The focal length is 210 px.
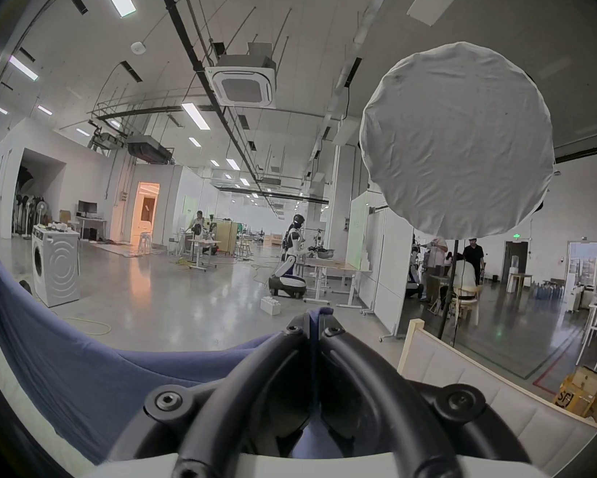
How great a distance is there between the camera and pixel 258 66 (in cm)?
208.3

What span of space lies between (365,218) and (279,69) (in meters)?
4.142

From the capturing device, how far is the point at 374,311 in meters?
3.147

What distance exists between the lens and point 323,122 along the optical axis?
492.0 centimetres

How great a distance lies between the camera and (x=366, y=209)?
3.638m

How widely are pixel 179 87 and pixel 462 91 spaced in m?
6.155

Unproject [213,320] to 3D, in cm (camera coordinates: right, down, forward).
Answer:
(-112.9, 107.4, 245.8)

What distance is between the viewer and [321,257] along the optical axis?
4053 mm

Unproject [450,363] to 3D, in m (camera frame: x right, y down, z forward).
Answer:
(0.517, 0.449, 0.501)

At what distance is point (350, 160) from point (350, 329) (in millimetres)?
4911

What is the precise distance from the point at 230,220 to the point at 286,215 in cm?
198.4

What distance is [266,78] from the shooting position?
2.276 meters

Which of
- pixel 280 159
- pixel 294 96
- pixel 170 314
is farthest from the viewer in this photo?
pixel 280 159

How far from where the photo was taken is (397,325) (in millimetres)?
2237

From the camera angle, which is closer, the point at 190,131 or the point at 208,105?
the point at 208,105

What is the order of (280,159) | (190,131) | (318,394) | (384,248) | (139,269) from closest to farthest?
(318,394) < (384,248) < (139,269) < (190,131) < (280,159)

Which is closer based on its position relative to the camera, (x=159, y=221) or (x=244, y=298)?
(x=244, y=298)

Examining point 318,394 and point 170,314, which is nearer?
point 318,394

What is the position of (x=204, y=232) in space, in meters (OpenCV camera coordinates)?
(-3.067, -0.168, 6.275)

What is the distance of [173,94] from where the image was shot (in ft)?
13.436

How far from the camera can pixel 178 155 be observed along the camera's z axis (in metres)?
6.445

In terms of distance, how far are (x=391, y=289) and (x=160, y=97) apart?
7.321m

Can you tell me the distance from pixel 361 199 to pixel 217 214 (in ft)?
17.481
